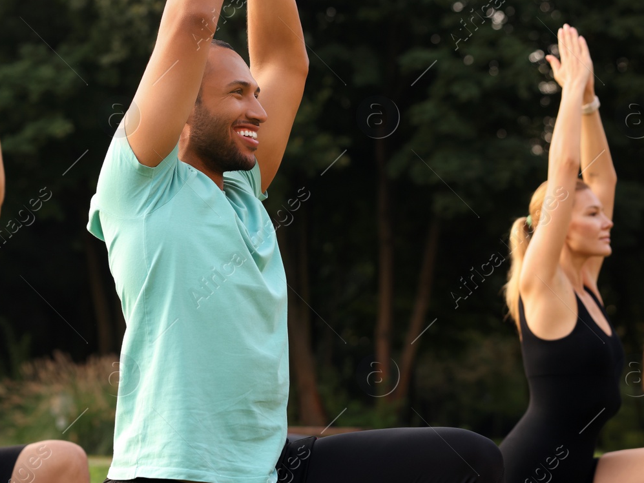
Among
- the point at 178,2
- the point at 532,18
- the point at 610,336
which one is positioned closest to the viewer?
the point at 178,2

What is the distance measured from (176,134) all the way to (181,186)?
146 mm

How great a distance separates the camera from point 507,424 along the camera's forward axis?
18.8 metres

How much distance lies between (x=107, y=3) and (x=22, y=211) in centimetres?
404

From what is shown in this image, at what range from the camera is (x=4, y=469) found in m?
3.51

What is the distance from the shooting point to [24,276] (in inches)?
747

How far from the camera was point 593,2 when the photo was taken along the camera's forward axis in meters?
15.2

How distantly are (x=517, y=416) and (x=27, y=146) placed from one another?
10606mm

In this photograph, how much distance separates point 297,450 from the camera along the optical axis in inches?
97.4

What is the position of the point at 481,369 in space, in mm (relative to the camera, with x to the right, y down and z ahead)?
(3648, 2946, 22546)

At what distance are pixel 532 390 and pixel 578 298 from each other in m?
0.47

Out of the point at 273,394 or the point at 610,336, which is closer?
the point at 273,394

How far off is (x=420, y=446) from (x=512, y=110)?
43.9 feet

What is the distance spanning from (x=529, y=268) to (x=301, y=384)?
41.8 ft

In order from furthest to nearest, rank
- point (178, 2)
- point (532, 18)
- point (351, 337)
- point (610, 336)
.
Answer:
point (351, 337) → point (532, 18) → point (610, 336) → point (178, 2)

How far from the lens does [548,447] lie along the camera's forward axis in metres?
3.79

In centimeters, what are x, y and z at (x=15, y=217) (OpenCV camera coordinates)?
(-522, -40, 1615)

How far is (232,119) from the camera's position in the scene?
2400 mm

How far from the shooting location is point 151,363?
225 cm

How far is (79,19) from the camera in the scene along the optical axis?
15.4 metres

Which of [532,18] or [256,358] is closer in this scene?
[256,358]

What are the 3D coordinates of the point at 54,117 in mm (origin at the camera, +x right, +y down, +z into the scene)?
(-4128, -1914, 14700)

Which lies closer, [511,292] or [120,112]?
[511,292]
